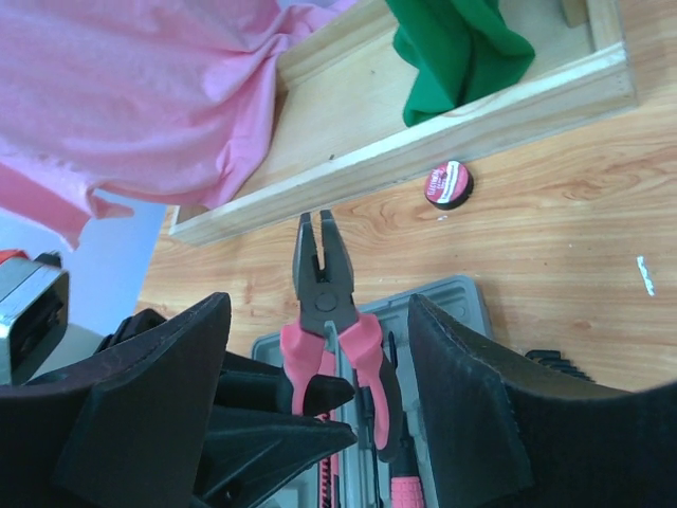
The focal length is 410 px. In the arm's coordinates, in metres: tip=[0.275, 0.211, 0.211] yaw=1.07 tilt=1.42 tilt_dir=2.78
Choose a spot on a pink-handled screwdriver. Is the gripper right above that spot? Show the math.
Pink-handled screwdriver: pixel (405, 478)
Going straight down, the gripper lands at: (510, 386)
Gap right in the image ≈ -0.075 m
Gap up in the image ≈ -0.057 m
Image right, in the arm's axes = (cos(yaw), sin(yaw)) = (cos(1.07), sin(1.07)) = (0.480, 0.877)
Image up, in the arm's axes = (-sin(yaw), cos(yaw)) = (-0.877, 0.480)
Move = gap right × image right + gap up × image up = -0.075 × (0.480, 0.877) + (-0.057) × (-0.877, 0.480) = (0.014, -0.093) m
Goal = tip + move = (0.275, 0.211) + (0.014, -0.093) = (0.289, 0.118) m
Length of the move = √(0.014² + (-0.093)²) = 0.094 m
Lined up (within 0.02 m)? 0.094 ≥ 0.02, so no
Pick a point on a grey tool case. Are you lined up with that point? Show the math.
Grey tool case: pixel (457, 295)
Going straight down, the gripper lands at: (510, 386)
Gap right in the image ≈ -0.022 m
Gap up in the image ≈ 0.069 m
Image right, in the arm's axes = (cos(yaw), sin(yaw)) = (cos(1.07), sin(1.07)) = (0.480, 0.877)
Image up, in the arm's axes = (-sin(yaw), cos(yaw)) = (-0.877, 0.480)
Move = gap right × image right + gap up × image up = -0.022 × (0.480, 0.877) + 0.069 × (-0.877, 0.480) = (-0.071, 0.014) m
Goal = tip + move = (0.275, 0.211) + (-0.071, 0.014) = (0.204, 0.225) m
Length of the move = √((-0.071)² + 0.014²) = 0.072 m
Lined up (within 0.02 m)? 0.072 ≥ 0.02, so no
